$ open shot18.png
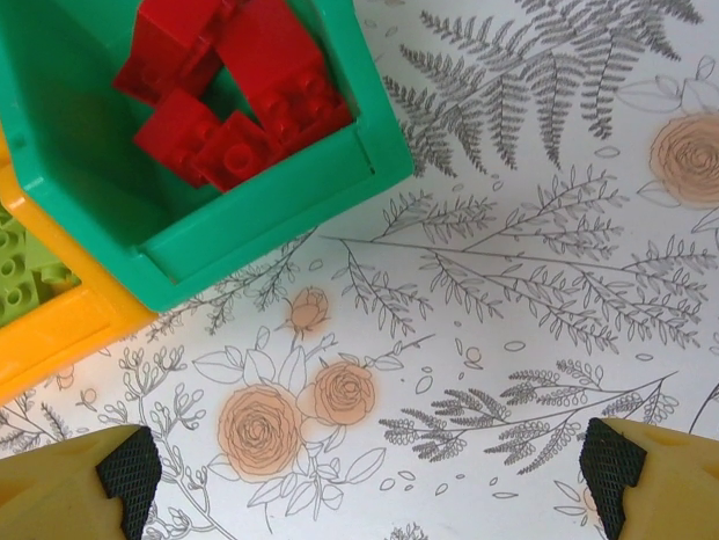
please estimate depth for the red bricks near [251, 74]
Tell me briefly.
0.164 m from the camera.
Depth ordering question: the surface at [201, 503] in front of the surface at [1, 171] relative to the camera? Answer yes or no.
No.
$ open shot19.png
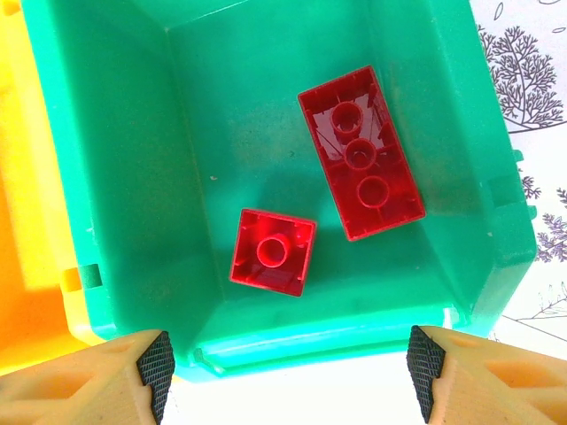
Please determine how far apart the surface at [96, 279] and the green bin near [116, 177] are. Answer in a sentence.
I get 0.033 m.
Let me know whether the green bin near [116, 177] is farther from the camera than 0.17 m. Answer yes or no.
No.
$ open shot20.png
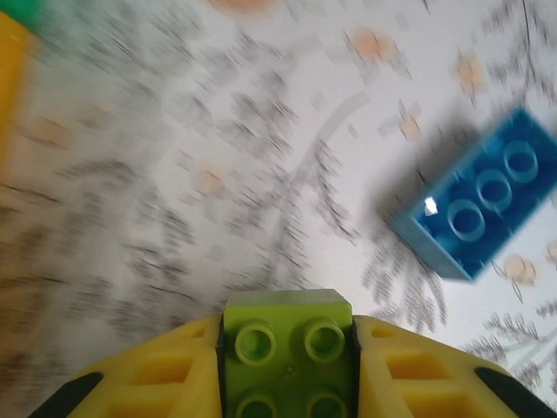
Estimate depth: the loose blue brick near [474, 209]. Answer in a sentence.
It's 0.121 m away.
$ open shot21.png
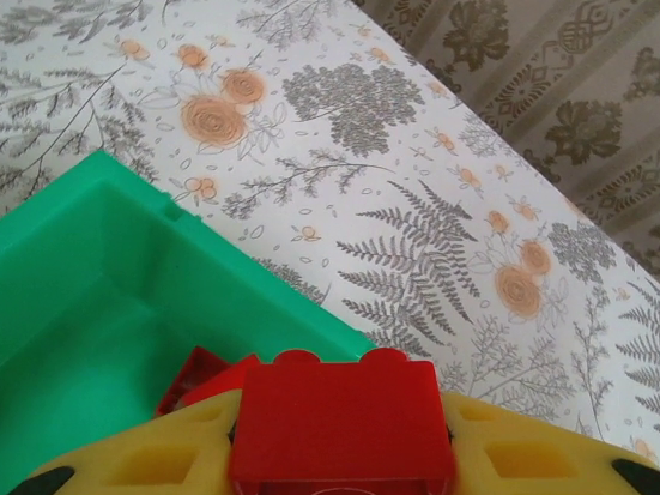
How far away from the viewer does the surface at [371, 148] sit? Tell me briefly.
Roughly 0.340 m.
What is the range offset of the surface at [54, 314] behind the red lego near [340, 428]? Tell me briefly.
Something like 0.128 m.
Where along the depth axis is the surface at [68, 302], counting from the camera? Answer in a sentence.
It's about 0.205 m away.
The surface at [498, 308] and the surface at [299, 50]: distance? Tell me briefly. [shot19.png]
Roughly 0.135 m in a straight line.
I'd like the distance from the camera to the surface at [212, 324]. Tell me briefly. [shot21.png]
0.197 m or so.
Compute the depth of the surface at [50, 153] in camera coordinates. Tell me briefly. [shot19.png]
0.105 m.
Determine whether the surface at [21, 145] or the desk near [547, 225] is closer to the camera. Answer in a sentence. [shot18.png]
The surface at [21, 145] is closer to the camera.
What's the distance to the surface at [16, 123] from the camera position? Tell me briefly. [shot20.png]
Depth: 0.135 m.
